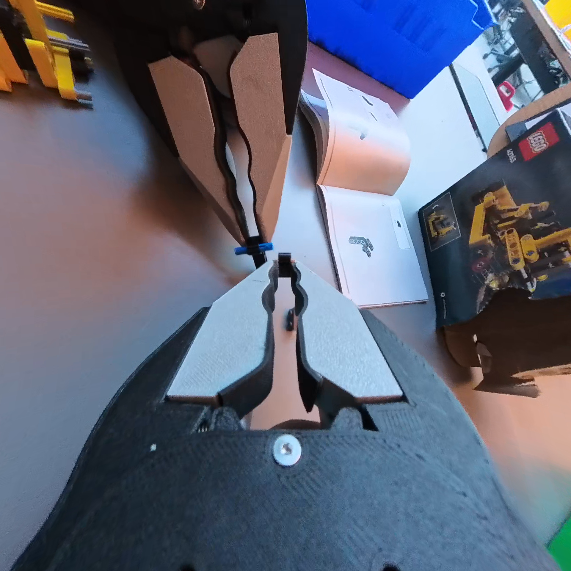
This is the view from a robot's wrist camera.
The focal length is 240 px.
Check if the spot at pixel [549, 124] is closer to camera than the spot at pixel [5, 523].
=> no
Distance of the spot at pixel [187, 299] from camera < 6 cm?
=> no
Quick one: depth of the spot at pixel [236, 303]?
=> about 9.8 cm
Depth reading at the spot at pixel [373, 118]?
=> about 23.0 cm
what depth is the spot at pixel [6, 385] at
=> about 10.8 cm
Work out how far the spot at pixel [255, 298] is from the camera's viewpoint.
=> about 10.1 cm
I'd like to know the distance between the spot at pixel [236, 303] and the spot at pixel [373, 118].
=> about 23.8 cm
